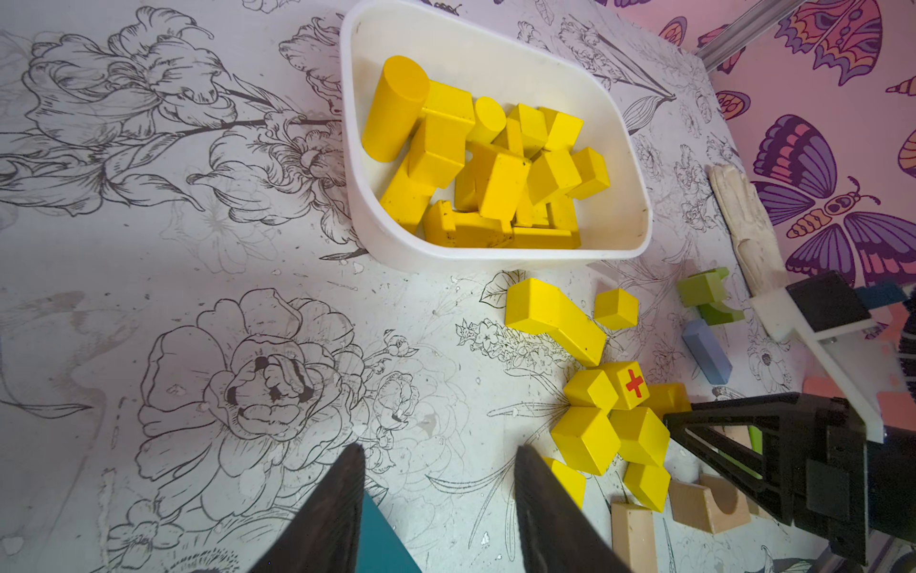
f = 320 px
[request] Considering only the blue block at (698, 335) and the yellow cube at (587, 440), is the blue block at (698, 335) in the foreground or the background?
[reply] The background.
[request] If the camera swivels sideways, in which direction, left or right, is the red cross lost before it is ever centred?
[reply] Left.
